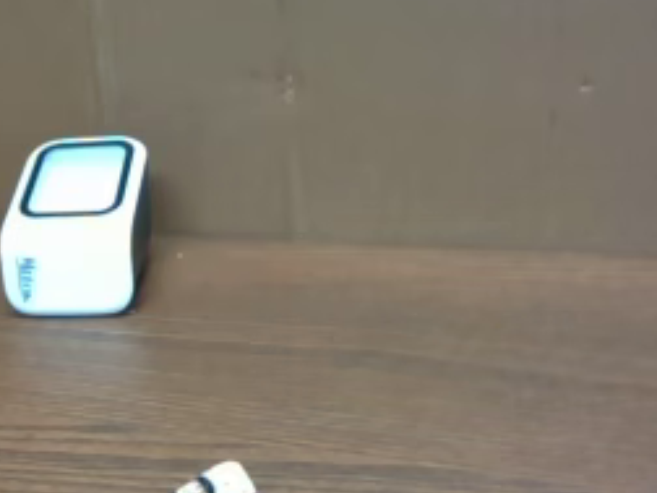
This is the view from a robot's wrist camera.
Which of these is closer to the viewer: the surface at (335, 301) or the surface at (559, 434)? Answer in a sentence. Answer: Of the surface at (559, 434) and the surface at (335, 301), the one nearer the lens is the surface at (559, 434).
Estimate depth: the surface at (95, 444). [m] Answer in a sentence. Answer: The z-distance from the camera to the surface at (95, 444) is 0.416 meters.
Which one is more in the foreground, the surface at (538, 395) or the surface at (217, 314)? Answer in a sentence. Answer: Comparing how far the surface at (538, 395) and the surface at (217, 314) are from the camera, the nearer is the surface at (538, 395).
